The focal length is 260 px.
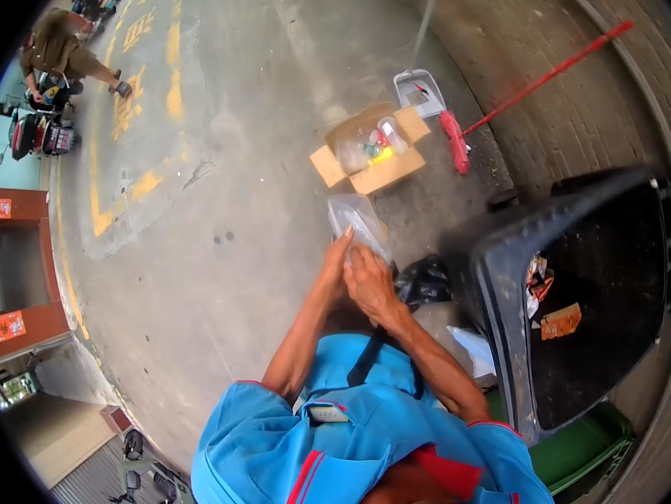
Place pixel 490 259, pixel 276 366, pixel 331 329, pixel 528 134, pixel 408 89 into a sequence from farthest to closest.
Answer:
pixel 408 89 > pixel 528 134 > pixel 331 329 > pixel 276 366 > pixel 490 259

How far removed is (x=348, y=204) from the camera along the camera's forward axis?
1.894 ft

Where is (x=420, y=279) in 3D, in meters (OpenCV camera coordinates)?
(0.403, 0.132, 1.187)

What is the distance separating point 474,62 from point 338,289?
132.4cm

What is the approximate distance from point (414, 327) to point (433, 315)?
0.97 metres

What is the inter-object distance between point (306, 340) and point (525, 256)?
1.329ft

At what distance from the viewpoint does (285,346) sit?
17.18 inches

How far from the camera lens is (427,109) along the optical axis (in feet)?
3.71

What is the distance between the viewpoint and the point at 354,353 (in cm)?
53.1

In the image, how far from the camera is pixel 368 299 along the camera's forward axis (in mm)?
430

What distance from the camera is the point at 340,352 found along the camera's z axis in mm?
538

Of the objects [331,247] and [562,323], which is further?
[562,323]

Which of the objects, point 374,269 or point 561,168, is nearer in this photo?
point 374,269

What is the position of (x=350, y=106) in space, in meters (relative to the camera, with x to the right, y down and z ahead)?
(0.070, -0.792, 1.246)

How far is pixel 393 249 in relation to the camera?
1.28 meters

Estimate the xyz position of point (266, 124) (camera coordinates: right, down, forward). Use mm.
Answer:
(-407, -717, 1306)

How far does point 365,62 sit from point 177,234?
156.4cm

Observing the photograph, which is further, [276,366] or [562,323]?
[562,323]

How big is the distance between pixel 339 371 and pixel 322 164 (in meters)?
0.85

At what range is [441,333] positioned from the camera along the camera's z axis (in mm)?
1292

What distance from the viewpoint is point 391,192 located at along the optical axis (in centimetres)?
124.2

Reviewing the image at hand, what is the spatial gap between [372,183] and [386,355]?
0.74m

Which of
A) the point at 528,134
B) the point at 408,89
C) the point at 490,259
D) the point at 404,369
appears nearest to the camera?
the point at 490,259
